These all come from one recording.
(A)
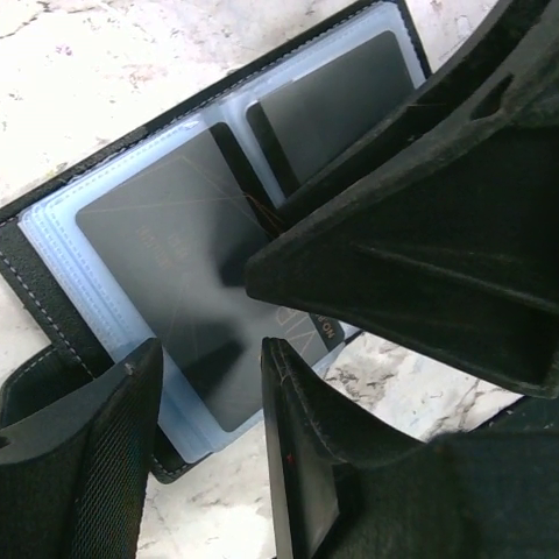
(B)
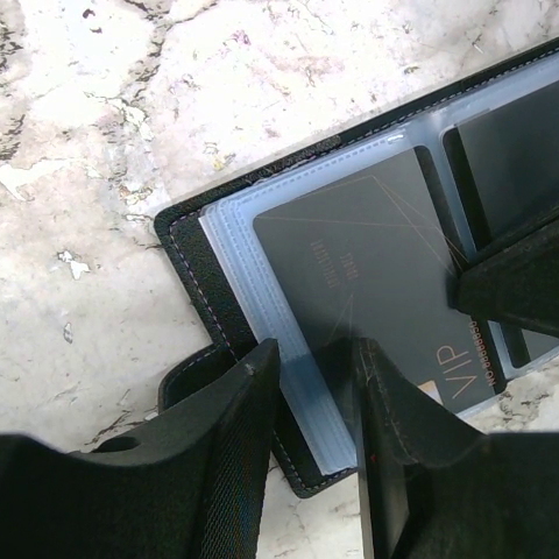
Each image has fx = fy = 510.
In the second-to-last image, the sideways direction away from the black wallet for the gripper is right.
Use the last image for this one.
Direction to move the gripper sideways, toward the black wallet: left.
